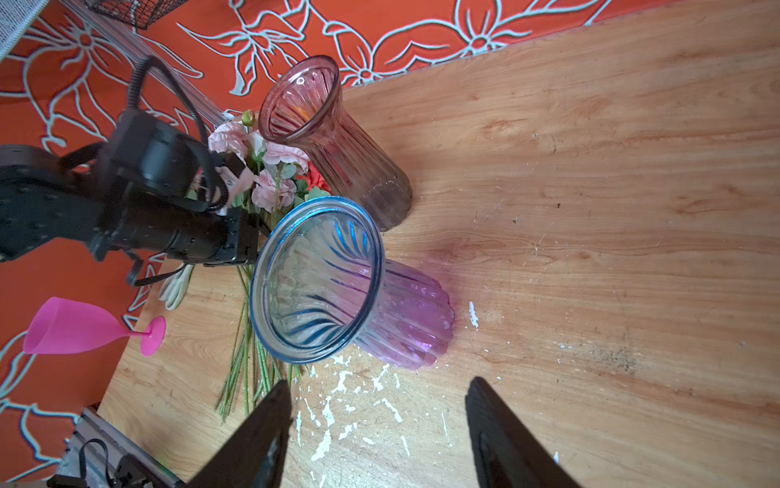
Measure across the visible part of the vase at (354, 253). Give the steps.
Actual size ≈ 7.8 cm
Opposite edges: (350, 343), (357, 204)
Size in the image = sqrt((357 - 350)^2 + (343 - 204)^2) = 139 px
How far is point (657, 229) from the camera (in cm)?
28.3
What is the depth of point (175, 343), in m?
0.538
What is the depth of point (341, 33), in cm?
52.4
